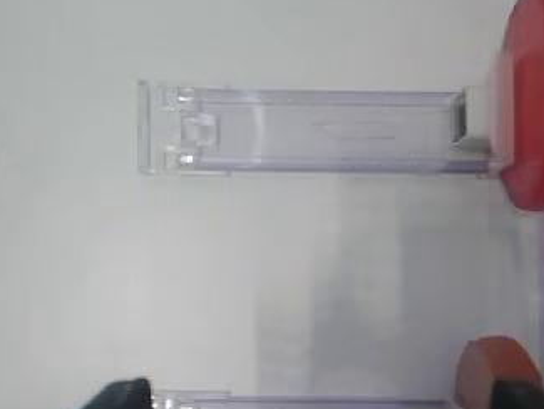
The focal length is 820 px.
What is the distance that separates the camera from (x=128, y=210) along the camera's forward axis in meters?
0.344

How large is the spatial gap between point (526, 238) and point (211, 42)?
0.156m

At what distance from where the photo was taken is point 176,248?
34.3 centimetres

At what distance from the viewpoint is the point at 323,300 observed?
340 mm

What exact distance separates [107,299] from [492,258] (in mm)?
161

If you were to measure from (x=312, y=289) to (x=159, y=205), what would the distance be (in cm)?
7.2

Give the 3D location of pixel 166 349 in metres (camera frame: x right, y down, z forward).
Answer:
(-0.043, 0.060, 0.339)

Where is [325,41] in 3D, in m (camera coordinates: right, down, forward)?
(0.023, -0.069, 0.349)

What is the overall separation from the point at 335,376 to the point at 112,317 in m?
0.095

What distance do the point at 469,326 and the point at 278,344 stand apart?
0.263 ft

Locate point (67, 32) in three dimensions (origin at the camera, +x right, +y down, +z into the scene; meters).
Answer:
(-0.085, -0.071, 0.351)

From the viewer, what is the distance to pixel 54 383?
33.9 centimetres

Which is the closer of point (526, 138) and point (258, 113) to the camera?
point (526, 138)

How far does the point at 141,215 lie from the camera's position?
1.128 feet

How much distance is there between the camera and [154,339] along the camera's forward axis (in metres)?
0.340

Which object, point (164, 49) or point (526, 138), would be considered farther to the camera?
point (164, 49)

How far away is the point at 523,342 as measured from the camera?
0.337m

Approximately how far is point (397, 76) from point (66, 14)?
0.463 ft

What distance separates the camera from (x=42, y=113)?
0.348 meters

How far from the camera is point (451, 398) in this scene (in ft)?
1.101
